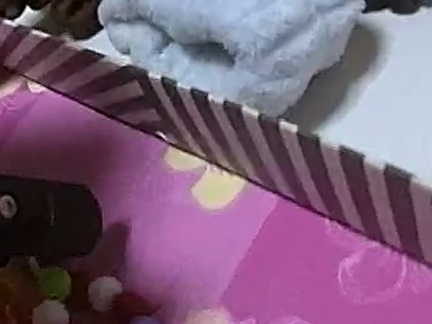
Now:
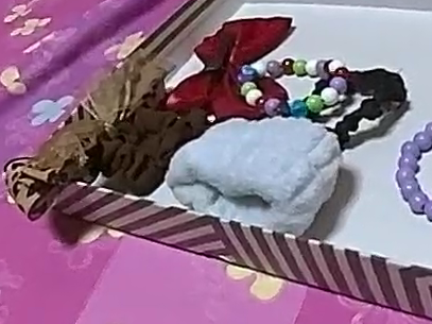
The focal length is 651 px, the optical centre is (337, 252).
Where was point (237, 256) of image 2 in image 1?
[177, 134]
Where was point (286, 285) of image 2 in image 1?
[247, 190]
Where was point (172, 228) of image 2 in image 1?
[94, 83]
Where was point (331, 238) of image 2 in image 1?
[324, 126]
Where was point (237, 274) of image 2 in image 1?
[179, 163]
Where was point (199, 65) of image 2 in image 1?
out of view
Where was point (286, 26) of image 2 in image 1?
out of view
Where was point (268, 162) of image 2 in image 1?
out of view
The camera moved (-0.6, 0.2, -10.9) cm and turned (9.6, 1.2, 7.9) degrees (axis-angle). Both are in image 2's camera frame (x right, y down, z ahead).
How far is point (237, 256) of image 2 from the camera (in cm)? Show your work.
Same point in image 1: (177, 134)
Lens distortion: too large to triangulate
Depth ≈ 29.3 cm
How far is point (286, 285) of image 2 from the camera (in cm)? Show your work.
Same point in image 1: (247, 190)
Lens distortion: small
Corrected for the turn = (247, 190) rotated by (-9.6, -1.2, -7.9) degrees = (233, 313)
Disparity in x = 233 - 286 = -53 px
Pixels from centre = 233 - 337 = -104 px
Depth = (focal length * move right - pixels from centre * move ahead) / disparity = (651 * (-0.6) - (-104) * (-10.9)) / (-53) = (-390.6 - 1133.6) / (-53) = -1524.2 / (-53) = 28.8 cm
